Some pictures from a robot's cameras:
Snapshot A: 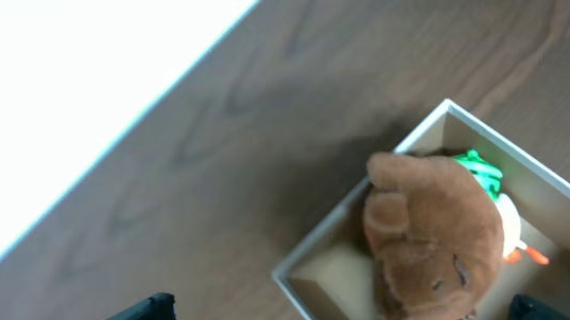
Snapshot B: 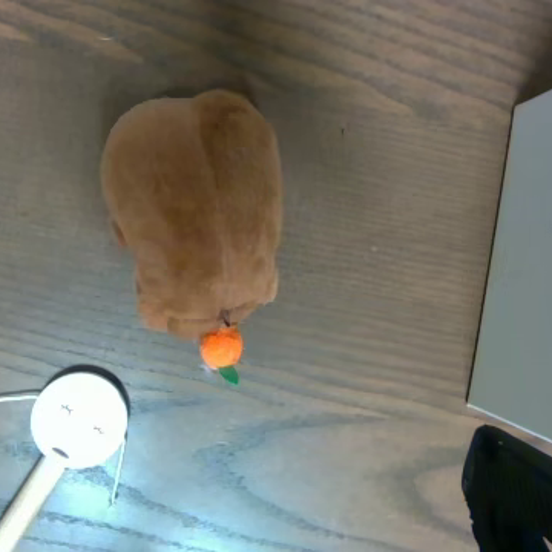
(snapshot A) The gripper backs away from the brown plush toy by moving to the left.
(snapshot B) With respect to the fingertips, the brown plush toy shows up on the left side of the frame.
